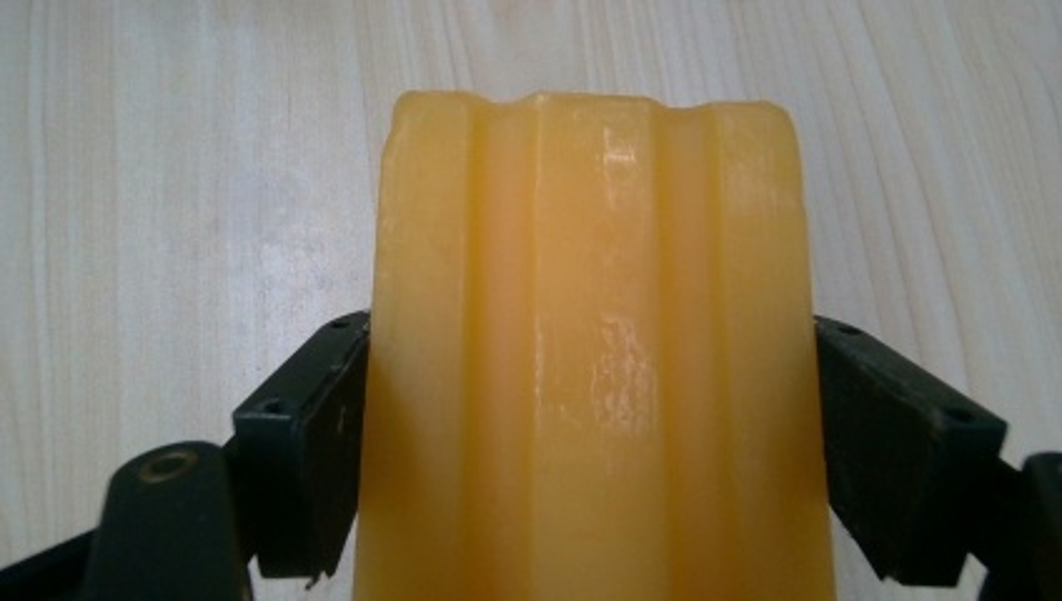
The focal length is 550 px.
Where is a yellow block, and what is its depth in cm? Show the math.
Location: (592, 457)
Opposite edges: (374, 346), (812, 346)
Size in pixels = 812 - 374 = 438 px
True size: about 6.6 cm
Distance from the camera = focal length * true size / size in pixels = 550 * 6.6 / 438 = 8.3 cm
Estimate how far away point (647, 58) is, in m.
0.188
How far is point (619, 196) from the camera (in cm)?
8.3
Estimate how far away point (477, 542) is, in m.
0.076
